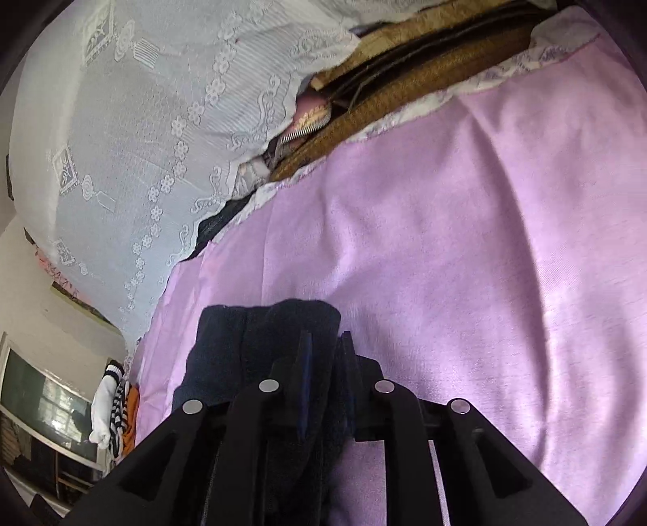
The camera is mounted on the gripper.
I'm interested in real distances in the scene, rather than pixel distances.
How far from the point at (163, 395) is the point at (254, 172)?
The estimated distance from the point at (163, 395) to the point at (254, 172) is 47.6 centimetres.

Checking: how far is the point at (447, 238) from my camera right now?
In this image, the depth of the point at (447, 238) is roughly 14.1 centimetres.

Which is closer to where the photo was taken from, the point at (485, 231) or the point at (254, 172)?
Out of the point at (485, 231) and the point at (254, 172), closest to the camera is the point at (485, 231).

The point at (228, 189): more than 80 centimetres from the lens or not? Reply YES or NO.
NO.

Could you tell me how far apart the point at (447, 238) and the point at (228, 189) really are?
distance from the point at (447, 238) to the point at (228, 189) is roughly 48.5 centimetres

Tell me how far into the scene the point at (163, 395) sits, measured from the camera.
The estimated depth of the point at (163, 395) from the camera is 35.5 centimetres.

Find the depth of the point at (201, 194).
Measured from the camera, the point at (201, 194) is 51.6 centimetres away.

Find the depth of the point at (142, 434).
The point at (142, 434) is at a depth of 34.1 centimetres.

